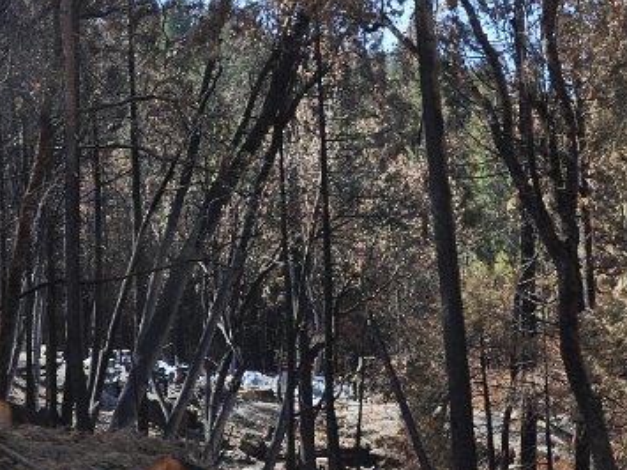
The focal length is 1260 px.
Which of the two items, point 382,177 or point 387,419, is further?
point 387,419

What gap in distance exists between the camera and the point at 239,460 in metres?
34.7

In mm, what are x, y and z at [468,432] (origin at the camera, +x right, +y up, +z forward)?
(1774, -2245, 14284)

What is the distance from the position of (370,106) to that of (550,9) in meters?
9.22

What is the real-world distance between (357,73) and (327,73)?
49.1 inches

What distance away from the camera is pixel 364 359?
29054mm

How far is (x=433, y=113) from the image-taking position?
46.2 ft

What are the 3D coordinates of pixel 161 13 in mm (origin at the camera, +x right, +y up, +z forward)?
(-2351, 3438, 19532)

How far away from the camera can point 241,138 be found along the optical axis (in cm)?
2008

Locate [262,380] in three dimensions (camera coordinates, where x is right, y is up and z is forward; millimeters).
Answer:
(-1974, -5640, 48736)

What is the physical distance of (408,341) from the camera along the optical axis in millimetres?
26962

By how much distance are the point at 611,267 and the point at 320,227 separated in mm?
6780

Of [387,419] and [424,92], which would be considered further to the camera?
[387,419]

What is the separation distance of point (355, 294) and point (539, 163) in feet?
25.7

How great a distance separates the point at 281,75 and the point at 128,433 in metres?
9.79

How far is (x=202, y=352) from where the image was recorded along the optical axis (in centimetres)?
2219

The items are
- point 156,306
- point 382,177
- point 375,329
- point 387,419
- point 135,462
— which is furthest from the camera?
point 387,419

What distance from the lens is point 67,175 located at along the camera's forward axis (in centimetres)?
1345

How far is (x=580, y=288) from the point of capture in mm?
17585

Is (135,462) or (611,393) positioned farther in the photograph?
(611,393)

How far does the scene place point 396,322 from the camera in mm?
27030

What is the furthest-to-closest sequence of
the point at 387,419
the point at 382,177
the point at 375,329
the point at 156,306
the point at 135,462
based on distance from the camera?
the point at 387,419 > the point at 382,177 > the point at 375,329 > the point at 156,306 > the point at 135,462

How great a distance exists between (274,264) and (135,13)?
24.3 ft
